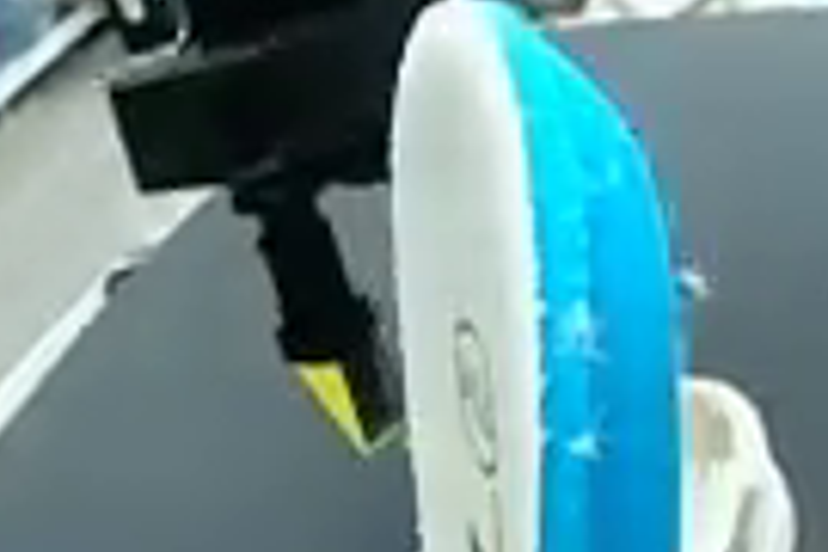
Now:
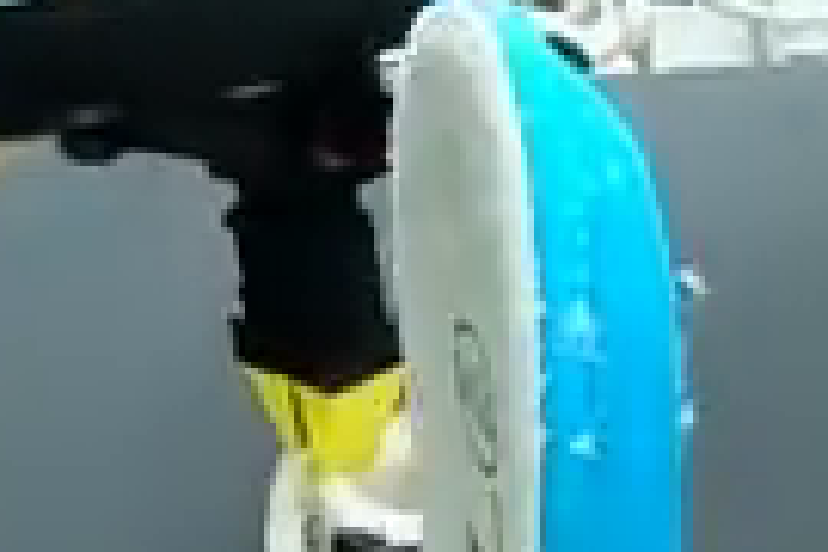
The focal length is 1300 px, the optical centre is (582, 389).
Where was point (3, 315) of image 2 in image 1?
hidden
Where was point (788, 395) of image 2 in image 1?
out of view
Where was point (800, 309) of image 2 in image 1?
out of view
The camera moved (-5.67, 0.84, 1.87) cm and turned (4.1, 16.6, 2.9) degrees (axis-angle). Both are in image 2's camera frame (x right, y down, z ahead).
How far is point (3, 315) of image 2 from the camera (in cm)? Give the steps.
Same point in image 1: hidden, so can't triangulate
Estimated depth ≈ 67.6 cm
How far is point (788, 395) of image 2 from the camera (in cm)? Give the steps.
Same point in image 1: out of view, so can't triangulate
Estimated depth ≈ 54.8 cm
